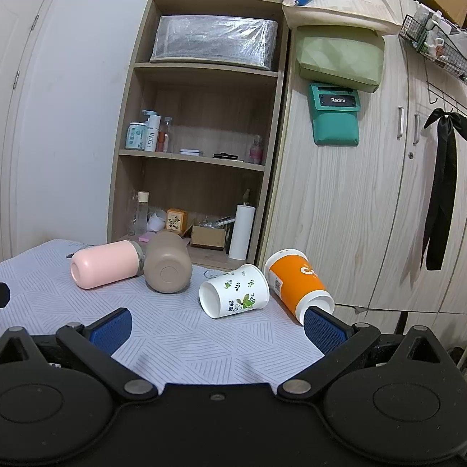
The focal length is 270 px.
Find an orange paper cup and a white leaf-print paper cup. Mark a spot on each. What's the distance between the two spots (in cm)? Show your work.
Orange paper cup: at (297, 284), depth ≈ 38.5 cm
White leaf-print paper cup: at (235, 291), depth ≈ 34.8 cm
Offset in the image plane ≈ 9.7 cm
Depth offset = 38.5 − 34.8 = 3.7 cm
Distance = √(offset in the image plane² + depth offset²) = √(9.7² + 3.7²) = 10.4 cm
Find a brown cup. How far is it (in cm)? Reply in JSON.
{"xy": [168, 268], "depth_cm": 38.4}
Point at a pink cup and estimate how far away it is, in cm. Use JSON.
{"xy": [105, 264], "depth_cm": 37.0}
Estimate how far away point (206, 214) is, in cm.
106.0
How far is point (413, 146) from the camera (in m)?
0.604
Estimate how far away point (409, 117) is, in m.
0.582
